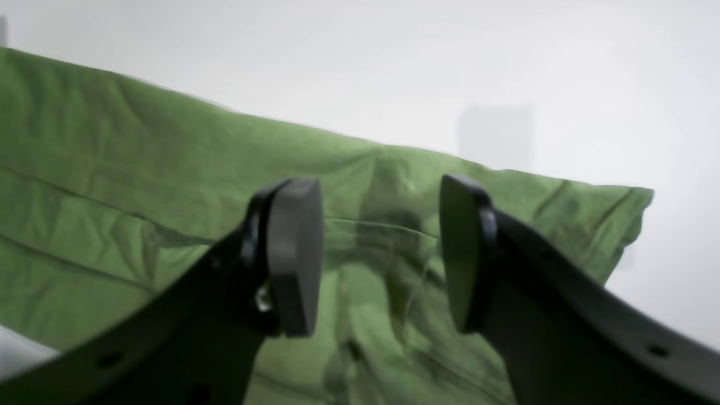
Operator: Pixel (673, 314) is less than 20 inches from camera, true? True or false?
Robot: true
Operator: Pixel (275, 350) is less than 20 inches from camera, true? True or false?
Robot: true
Operator: Pixel (181, 346) is less than 1 inch from camera, true? True or false?
Robot: false
Operator: Pixel (655, 270) is less than 20 inches from camera, true? True or false?
Robot: true
Operator: Pixel (19, 38) is less than 5 inches from camera, true? True or false?
Robot: false
Operator: Pixel (427, 182) is less than 20 inches from camera, true? True or false?
Robot: true
Operator: the depth at pixel (524, 45) in inches?
Robot: 9.6
Operator: Could you tell me how far apart pixel (427, 182) and pixel (524, 45) really are in inches?
Robot: 4.4
